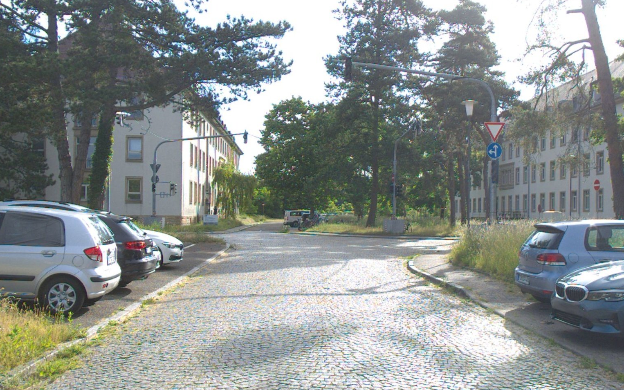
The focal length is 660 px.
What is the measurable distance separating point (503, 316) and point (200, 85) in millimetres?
20278

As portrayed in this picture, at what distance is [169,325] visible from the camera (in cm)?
934

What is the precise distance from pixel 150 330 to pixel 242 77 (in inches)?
897

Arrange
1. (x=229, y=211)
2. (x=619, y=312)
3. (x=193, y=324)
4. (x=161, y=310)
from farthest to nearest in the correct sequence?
(x=229, y=211)
(x=161, y=310)
(x=193, y=324)
(x=619, y=312)

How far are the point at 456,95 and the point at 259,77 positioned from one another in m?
20.8

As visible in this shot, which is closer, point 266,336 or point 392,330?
point 266,336

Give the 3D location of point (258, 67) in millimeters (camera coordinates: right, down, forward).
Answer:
(-2653, -6058, 32978)

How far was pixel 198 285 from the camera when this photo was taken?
1487 cm

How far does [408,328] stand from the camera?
29.8 feet

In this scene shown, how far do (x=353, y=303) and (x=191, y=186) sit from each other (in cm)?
5406

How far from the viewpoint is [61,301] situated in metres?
9.48

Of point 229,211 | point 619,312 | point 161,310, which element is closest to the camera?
point 619,312

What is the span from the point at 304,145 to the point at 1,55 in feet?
132

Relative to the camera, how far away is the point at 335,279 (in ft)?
51.6

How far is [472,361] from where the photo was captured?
7165mm

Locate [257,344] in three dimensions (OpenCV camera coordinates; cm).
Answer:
(-66, 169, 784)

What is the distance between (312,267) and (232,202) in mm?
59976

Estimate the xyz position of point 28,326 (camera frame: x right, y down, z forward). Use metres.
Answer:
(-3.39, 1.50, 7.89)

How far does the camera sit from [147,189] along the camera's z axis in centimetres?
5822

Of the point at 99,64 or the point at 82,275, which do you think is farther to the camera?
the point at 99,64

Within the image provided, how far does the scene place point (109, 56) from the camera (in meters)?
26.9

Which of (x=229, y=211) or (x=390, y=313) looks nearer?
(x=390, y=313)

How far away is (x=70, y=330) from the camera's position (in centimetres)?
812
